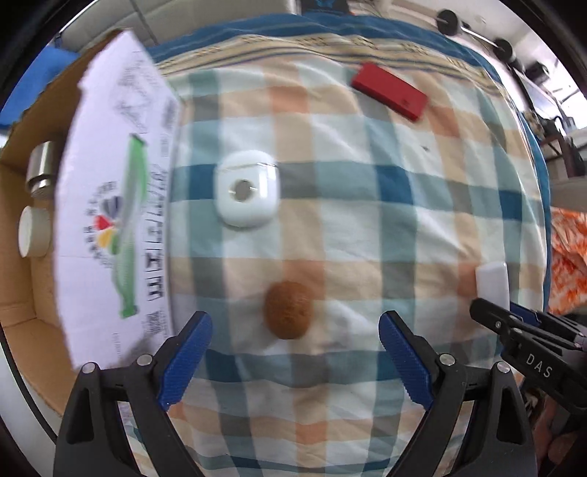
- How far does the spot at pixel 327,186 lie from the point of view of this shot in cm? Format: JSON
- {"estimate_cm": 16.3}
- Find the distance between the spot at pixel 393,281 and the camera. Answer in cm. Format: JSON
- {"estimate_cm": 16.3}
- Estimate the distance that separates the spot at pixel 397,214 and the spot at pixel 366,325. Answer in cm. Format: JSON
- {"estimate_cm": 9.0}
